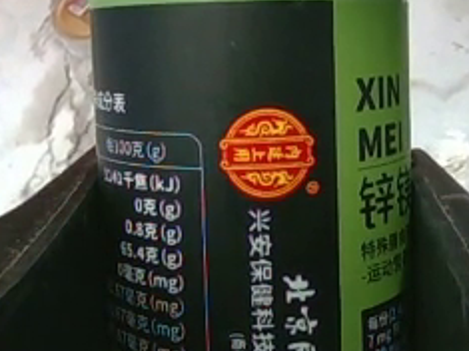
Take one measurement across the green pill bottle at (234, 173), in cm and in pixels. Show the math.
Real span ≈ 4.4 cm
Edges: (103, 177), (410, 168)
Span in the image = √((410 − 103)² + (177 − 168)²) = 307 px
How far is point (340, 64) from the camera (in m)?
0.10
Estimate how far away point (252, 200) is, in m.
0.10
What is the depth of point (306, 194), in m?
0.10
